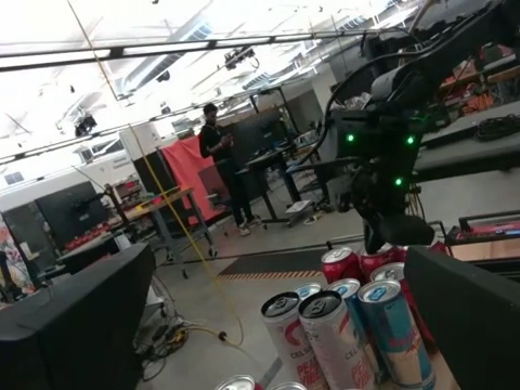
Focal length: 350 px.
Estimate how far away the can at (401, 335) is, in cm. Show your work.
Physical span ≈ 4.7 cm
Opposite edges: (378, 345), (416, 330)
Span in pixels = sqrt((416 - 378)^2 + (345 - 330)^2) = 41 px
Distance = focal length * physical span / span in pixels = 350 * 4.7 / 41 = 40.1 cm
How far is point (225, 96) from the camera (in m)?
5.410
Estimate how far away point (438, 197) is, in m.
3.214
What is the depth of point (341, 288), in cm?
46.6
